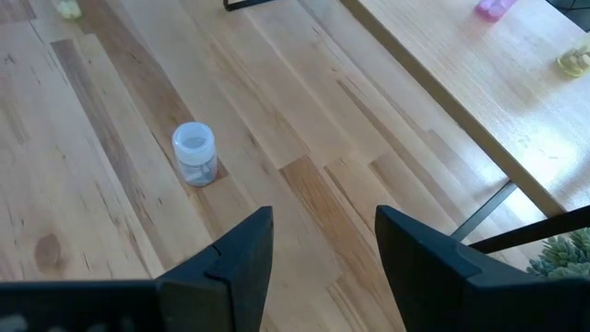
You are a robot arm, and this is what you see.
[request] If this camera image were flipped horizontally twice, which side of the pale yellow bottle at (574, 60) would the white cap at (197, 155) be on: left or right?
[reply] left
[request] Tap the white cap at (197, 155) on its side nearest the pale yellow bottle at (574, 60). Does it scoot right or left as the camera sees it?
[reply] left
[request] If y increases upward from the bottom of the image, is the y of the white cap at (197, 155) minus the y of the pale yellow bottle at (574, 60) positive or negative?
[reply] negative
